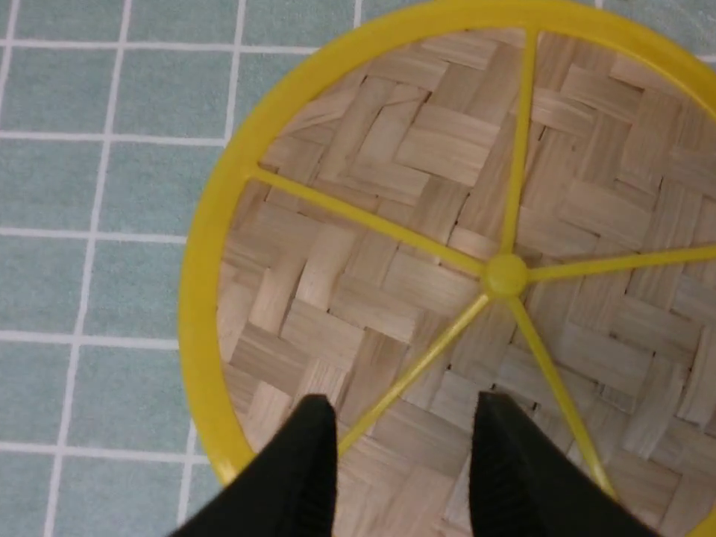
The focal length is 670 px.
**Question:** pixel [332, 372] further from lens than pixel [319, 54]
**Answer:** No.

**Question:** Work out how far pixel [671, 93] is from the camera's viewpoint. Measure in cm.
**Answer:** 23.4

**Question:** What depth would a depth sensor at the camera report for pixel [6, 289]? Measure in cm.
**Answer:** 25.8

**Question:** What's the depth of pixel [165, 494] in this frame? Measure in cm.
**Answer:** 23.7

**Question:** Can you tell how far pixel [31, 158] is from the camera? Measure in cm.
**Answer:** 26.9

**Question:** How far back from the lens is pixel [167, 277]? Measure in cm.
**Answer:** 25.3

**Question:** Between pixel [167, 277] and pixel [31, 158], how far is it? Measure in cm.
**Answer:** 7.4

